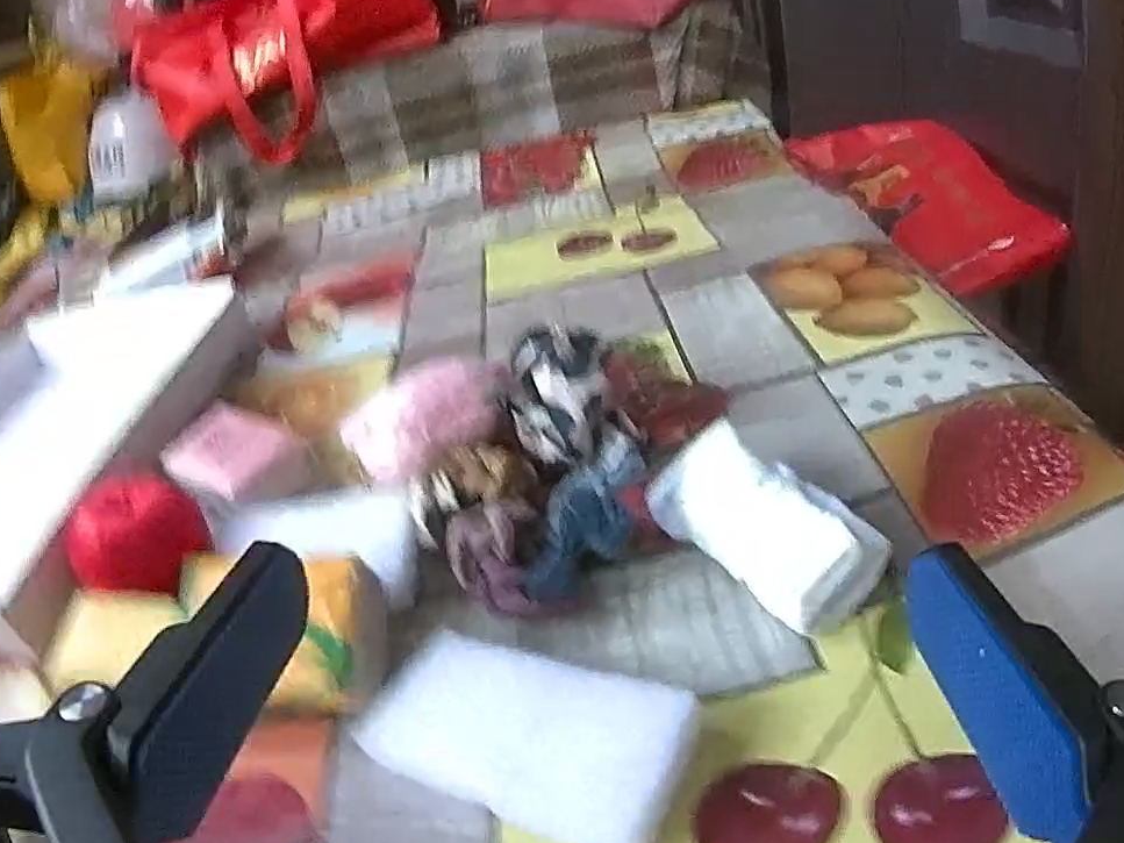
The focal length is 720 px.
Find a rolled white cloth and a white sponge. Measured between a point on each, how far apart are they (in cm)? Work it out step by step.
Rolled white cloth: at (767, 531), depth ≈ 21.9 cm
White sponge: at (541, 741), depth ≈ 17.4 cm
Offset across the image ≈ 8.4 cm
Depth offset = 21.9 − 17.4 = 4.5 cm
Distance = √(offset across the image² + depth offset²) = √(8.4² + 4.5²) = 9.5 cm
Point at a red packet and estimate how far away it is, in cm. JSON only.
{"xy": [936, 200], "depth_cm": 69.3}
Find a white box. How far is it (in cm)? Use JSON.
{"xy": [35, 473], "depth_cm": 34.6}
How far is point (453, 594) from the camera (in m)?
0.253
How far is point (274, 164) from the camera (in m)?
0.802
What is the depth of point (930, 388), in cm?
30.1
